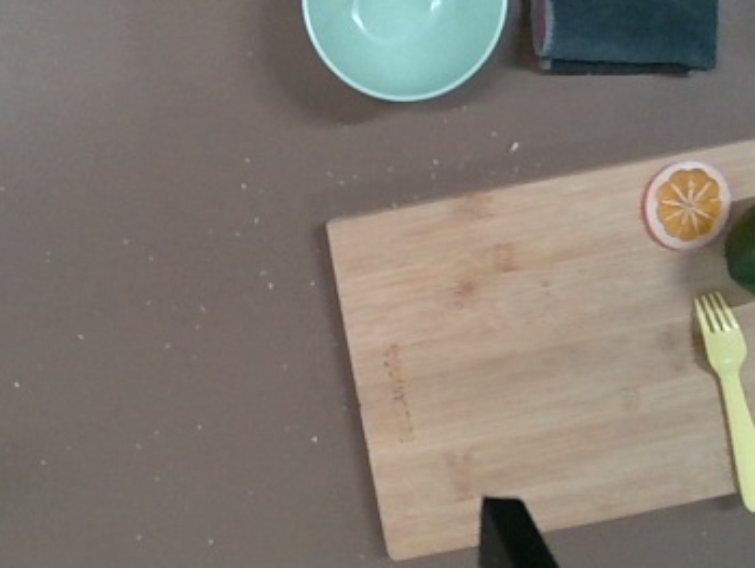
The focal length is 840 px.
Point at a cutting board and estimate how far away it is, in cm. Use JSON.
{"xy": [533, 370], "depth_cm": 55.2}
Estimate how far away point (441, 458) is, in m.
0.559
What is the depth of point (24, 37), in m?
0.535
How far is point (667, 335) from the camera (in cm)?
55.1
